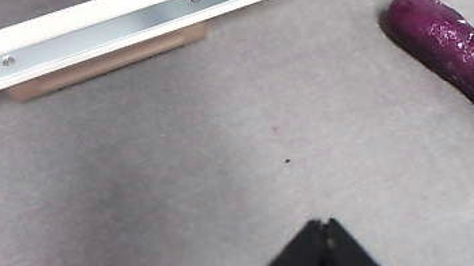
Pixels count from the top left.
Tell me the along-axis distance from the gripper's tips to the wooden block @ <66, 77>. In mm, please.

It's 296 mm.

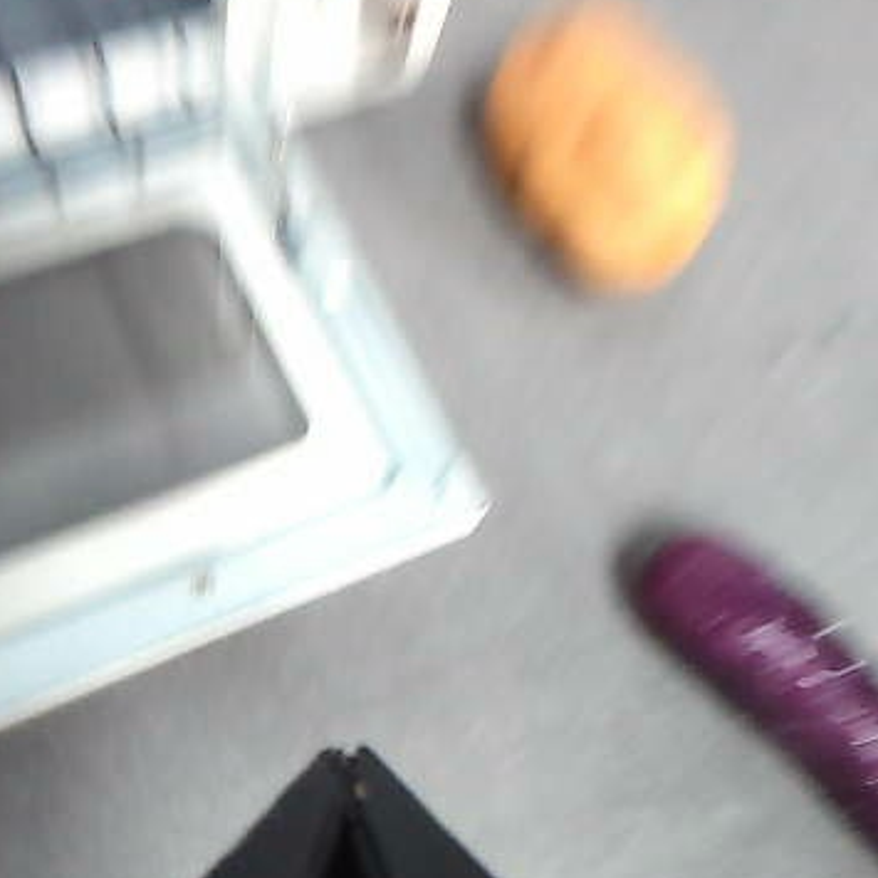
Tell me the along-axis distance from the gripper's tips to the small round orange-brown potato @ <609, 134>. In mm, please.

It's 285 mm.

